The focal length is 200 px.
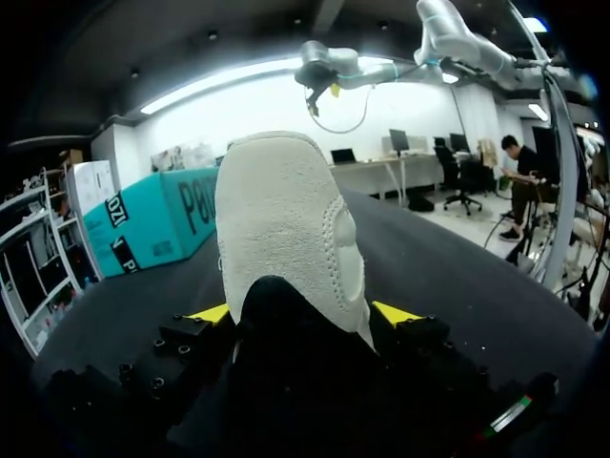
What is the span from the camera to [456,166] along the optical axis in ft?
7.417

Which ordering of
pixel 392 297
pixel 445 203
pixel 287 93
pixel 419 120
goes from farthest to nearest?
pixel 419 120 → pixel 287 93 → pixel 445 203 → pixel 392 297

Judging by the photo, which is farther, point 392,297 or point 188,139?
point 188,139

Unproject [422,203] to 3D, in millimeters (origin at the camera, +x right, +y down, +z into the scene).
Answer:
(1649, -431, 2474)

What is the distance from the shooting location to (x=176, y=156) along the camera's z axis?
270.3 centimetres

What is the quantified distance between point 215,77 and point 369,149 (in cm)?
269.7

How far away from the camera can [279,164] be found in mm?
79

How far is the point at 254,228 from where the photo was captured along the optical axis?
0.255 feet

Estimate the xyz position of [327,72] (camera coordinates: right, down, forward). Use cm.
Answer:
(6.1, -45.5, 43.1)

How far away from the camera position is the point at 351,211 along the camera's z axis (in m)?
0.391

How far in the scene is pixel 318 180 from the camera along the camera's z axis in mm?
81

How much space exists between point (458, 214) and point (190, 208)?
2903mm

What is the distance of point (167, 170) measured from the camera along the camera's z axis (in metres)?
2.741

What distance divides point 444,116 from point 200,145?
4.685m

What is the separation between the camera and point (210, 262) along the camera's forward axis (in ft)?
0.910

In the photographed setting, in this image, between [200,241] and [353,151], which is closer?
[200,241]

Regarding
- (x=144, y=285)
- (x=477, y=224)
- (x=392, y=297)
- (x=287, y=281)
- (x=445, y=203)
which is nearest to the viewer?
(x=287, y=281)

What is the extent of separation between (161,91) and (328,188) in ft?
11.744

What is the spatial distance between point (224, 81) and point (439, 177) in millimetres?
4283

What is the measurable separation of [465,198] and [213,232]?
3.140 metres

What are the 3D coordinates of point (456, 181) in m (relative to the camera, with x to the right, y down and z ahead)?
(2.242, -0.783, 2.313)

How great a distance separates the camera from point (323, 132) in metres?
2.882

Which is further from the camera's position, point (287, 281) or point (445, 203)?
point (445, 203)
